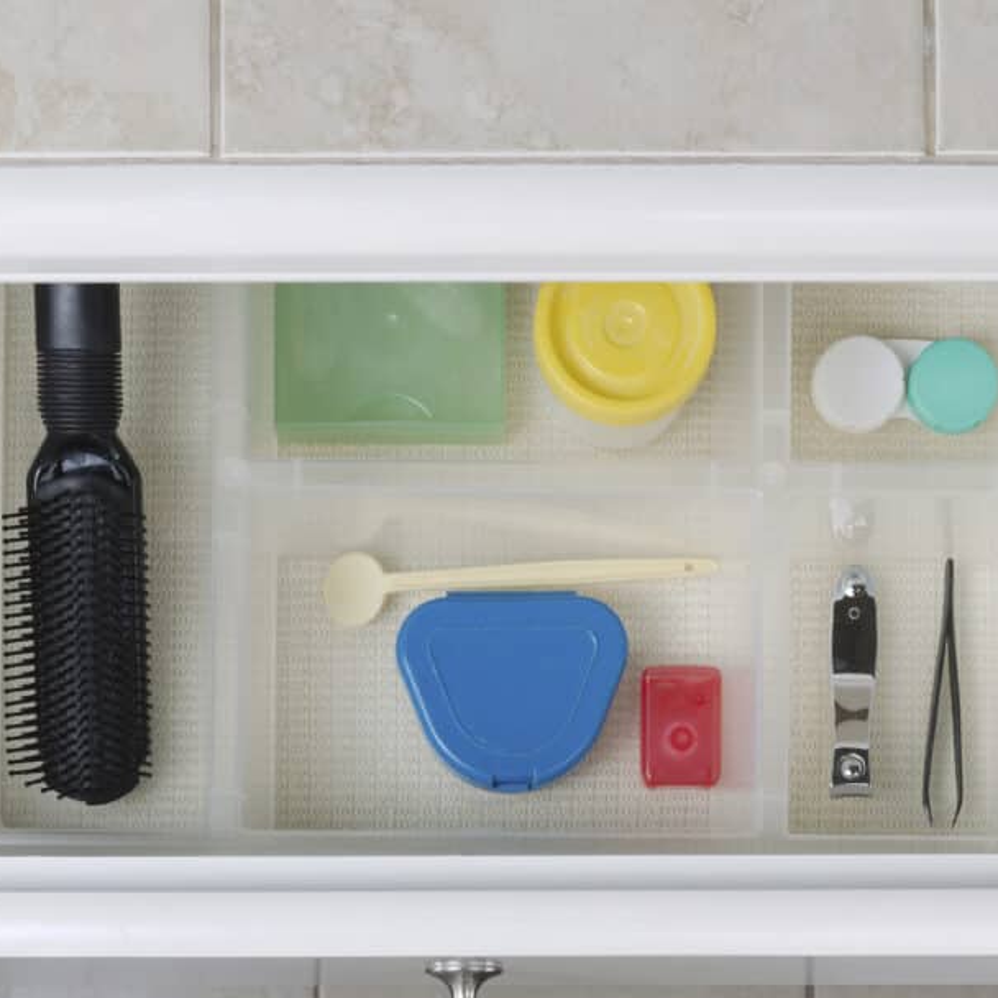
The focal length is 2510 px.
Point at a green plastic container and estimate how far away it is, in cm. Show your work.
Location: (389, 363)
Opposite edges: (274, 361), (503, 365)
Span in pixels = √((503 − 274)² + (365 − 361)²) = 229 px
True span ≈ 8.1 cm
Depth = focal length × true span ÷ span in pixels = 2510 × 8.1 ÷ 229 = 88.8 cm
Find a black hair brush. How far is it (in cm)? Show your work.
Location: (81, 567)
Opposite edges: (81, 284), (81, 798)
Span in pixels = 798 − 284 = 514 px
True span ≈ 17.7 cm
Depth = focal length × true span ÷ span in pixels = 2510 × 17.7 ÷ 514 = 86.4 cm
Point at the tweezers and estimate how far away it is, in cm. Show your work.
Location: (956, 703)
Opposite edges: (949, 558), (952, 828)
Span in pixels = √((952 − 949)² + (828 − 558)²) = 270 px
True span ≈ 9.4 cm
Depth = focal length × true span ÷ span in pixels = 2510 × 9.4 ÷ 270 = 87.4 cm
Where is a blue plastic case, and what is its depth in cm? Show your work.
Location: (512, 682)
Opposite edges: (407, 686), (622, 672)
Span in pixels = √((622 − 407)² + (686 − 672)²) = 215 px
True span ≈ 7.5 cm
Depth = focal length × true span ÷ span in pixels = 2510 × 7.5 ÷ 215 = 87.6 cm
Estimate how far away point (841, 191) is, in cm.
78.6
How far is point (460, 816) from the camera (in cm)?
88.7
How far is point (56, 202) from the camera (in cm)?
78.3
